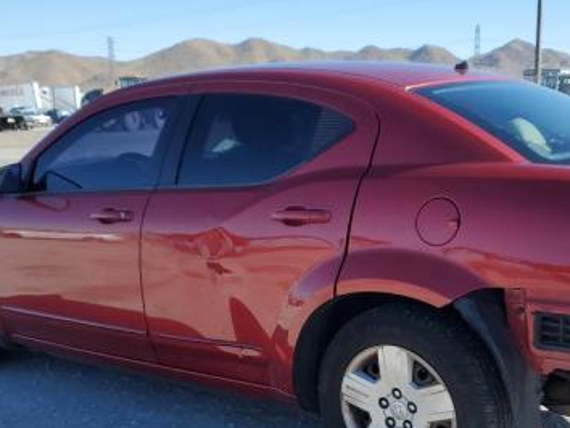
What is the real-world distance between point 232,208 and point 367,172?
2.20 ft

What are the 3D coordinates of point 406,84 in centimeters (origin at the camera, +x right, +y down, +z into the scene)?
(50, -52, 345)

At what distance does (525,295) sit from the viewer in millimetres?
2804

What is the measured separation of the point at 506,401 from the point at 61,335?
247cm

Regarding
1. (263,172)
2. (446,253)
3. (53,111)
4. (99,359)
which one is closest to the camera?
(446,253)

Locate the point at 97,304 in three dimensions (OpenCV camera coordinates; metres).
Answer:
(-0.93, 0.45, 4.20)

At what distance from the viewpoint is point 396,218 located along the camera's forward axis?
3.08m

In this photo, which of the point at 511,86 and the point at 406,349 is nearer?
the point at 406,349

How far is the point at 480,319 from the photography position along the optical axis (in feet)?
9.51

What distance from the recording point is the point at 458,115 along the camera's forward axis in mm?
3228

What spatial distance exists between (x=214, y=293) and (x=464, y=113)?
1.30m

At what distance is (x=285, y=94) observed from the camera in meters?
3.65

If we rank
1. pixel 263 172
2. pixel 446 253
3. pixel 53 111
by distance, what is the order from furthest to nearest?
pixel 53 111, pixel 263 172, pixel 446 253

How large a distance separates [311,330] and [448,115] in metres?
1.01

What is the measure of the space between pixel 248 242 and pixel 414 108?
2.87 feet

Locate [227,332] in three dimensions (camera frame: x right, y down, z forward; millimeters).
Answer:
(-250, 517, 3666)

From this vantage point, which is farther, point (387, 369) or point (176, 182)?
point (176, 182)

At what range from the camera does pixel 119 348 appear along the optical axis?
417 cm

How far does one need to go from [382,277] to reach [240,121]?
1.10 m

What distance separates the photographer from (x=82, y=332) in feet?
14.2

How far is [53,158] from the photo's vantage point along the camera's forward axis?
4543 mm

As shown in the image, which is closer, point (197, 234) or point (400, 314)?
point (400, 314)

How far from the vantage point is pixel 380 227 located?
3.11 meters
